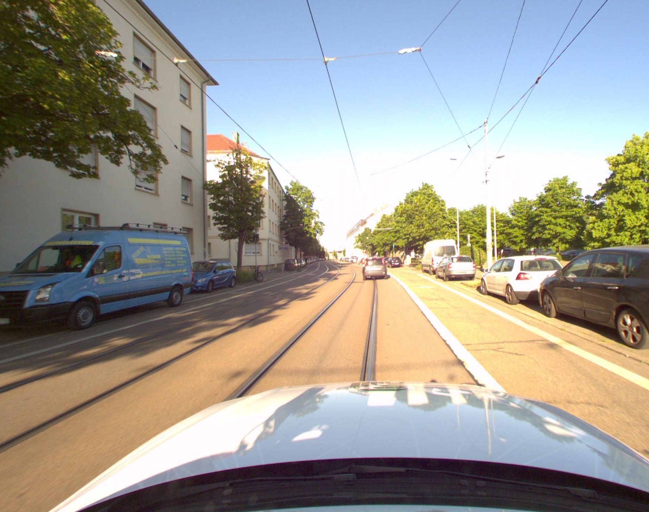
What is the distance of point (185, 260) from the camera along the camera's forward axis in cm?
1348

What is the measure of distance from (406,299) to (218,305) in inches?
257

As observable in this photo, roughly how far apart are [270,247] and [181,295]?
110 feet

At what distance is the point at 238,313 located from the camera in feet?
32.5

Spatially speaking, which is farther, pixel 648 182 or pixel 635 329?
pixel 648 182

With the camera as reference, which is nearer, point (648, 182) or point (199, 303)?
point (199, 303)

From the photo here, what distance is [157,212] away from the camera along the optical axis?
65.8 feet

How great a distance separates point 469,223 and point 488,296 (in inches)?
2376

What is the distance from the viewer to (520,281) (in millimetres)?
8951

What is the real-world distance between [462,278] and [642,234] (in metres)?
27.2

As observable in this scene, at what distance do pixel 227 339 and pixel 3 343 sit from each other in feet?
17.3

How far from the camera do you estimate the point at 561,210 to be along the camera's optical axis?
41.4 meters

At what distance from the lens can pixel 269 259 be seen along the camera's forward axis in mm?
45314

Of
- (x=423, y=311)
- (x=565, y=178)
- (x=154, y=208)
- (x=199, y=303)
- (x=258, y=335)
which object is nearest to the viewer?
(x=258, y=335)

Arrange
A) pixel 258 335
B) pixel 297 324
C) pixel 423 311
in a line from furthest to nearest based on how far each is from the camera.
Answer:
pixel 423 311
pixel 297 324
pixel 258 335

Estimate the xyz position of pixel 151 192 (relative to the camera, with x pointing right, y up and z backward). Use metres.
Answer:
(-9.26, 3.41, -19.90)

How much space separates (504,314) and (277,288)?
12424mm

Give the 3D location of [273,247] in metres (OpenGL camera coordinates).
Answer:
(-7.01, 1.14, -49.68)

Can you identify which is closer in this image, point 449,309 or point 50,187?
point 449,309

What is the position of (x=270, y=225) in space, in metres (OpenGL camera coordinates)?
(-6.96, 4.03, -46.67)

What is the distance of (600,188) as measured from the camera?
39167 mm

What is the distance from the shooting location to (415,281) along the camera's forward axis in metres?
18.6

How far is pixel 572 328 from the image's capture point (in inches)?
240
